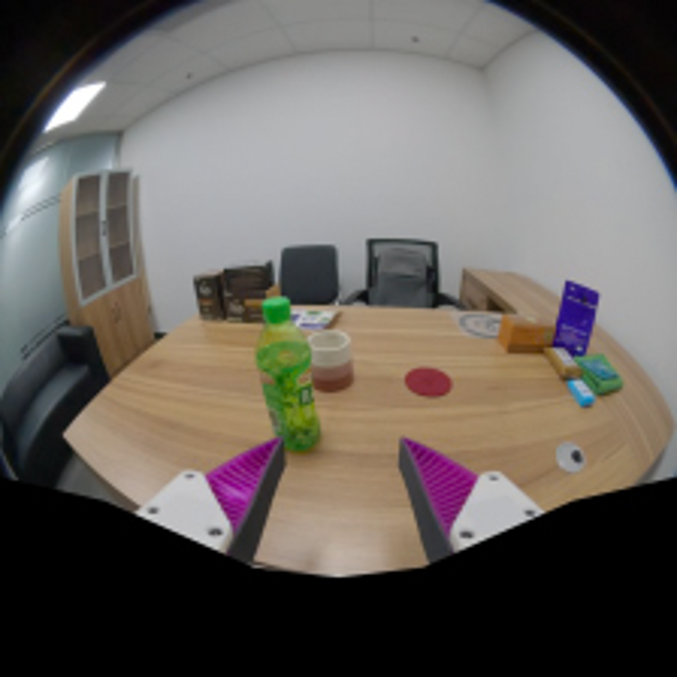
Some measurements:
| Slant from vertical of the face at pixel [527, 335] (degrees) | 3° |
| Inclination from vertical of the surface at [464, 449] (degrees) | 90° |
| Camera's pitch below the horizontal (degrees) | 27° |
